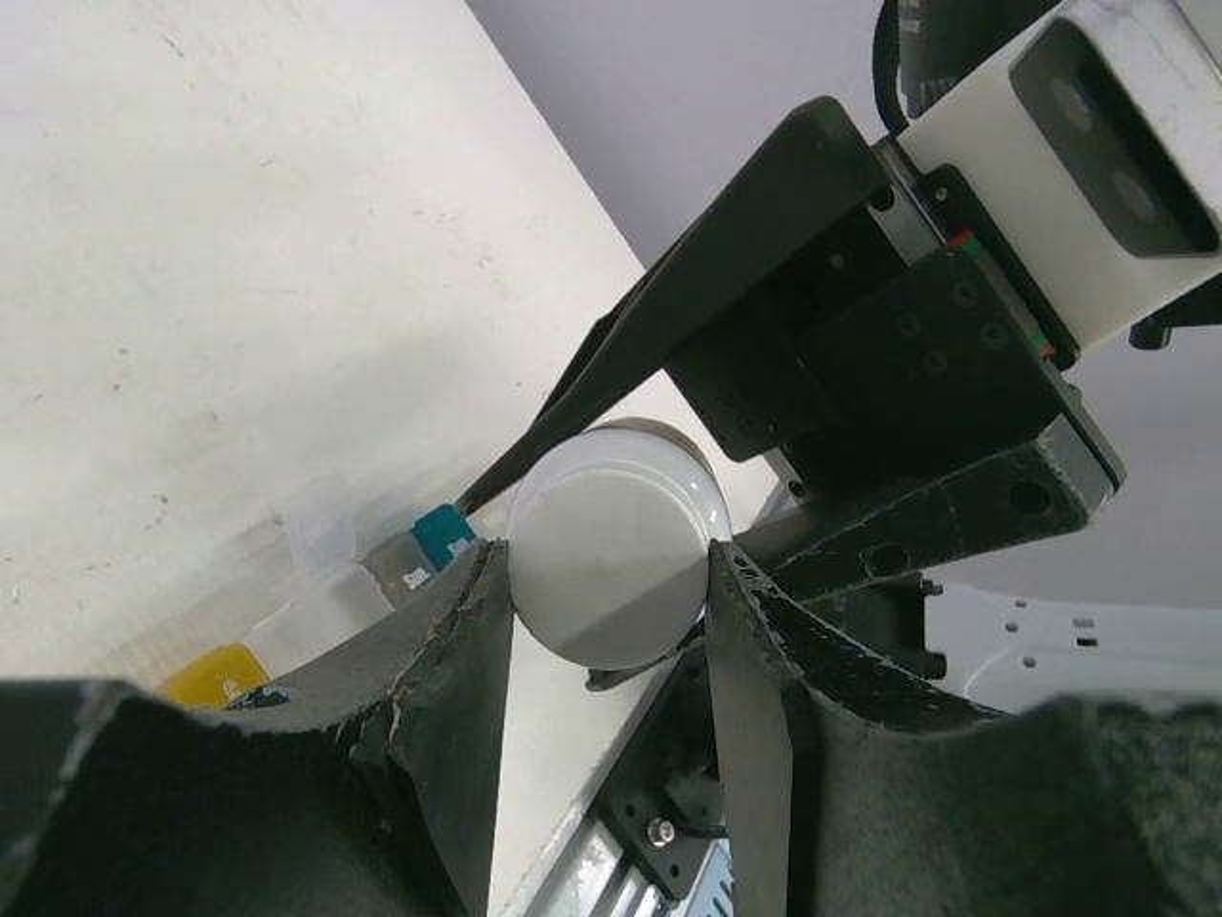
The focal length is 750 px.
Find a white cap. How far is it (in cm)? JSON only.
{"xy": [617, 516], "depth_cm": 13.8}
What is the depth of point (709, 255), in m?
0.159
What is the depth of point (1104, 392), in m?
0.554
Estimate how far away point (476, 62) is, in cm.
56.3
